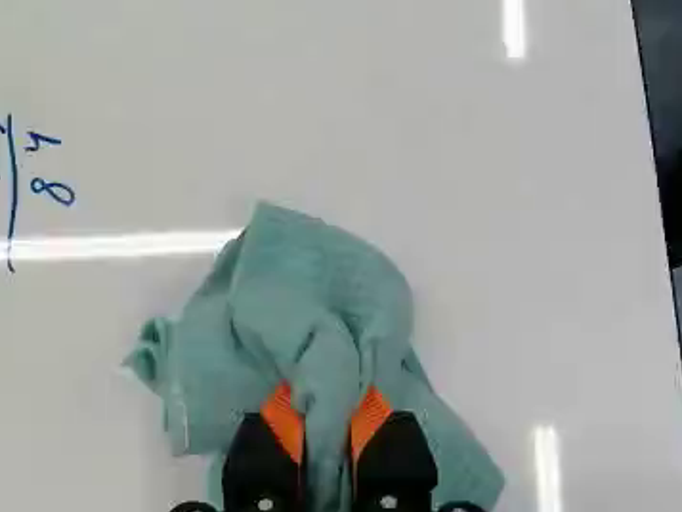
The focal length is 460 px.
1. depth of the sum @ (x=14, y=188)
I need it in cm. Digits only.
25.7
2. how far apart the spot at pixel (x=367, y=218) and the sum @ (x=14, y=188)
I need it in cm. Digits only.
20.1
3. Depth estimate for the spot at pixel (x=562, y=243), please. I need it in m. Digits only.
0.275
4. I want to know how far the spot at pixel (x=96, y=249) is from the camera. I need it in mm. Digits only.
254
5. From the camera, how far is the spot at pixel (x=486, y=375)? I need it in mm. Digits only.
257
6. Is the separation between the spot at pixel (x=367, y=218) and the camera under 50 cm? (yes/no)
Yes
